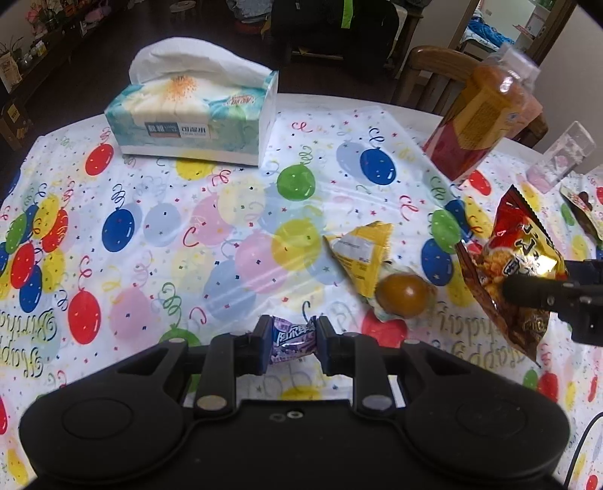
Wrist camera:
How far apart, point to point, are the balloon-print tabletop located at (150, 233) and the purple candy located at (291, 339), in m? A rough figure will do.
Roughly 0.18 m.
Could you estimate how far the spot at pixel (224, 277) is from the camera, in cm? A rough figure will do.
It's about 23 cm away.
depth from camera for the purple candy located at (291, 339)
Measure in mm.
I'd say 129 mm.
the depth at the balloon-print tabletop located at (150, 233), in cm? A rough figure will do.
Its depth is about 23 cm.
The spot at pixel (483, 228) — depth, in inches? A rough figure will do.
10 in.
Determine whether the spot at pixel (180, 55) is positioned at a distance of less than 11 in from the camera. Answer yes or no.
yes
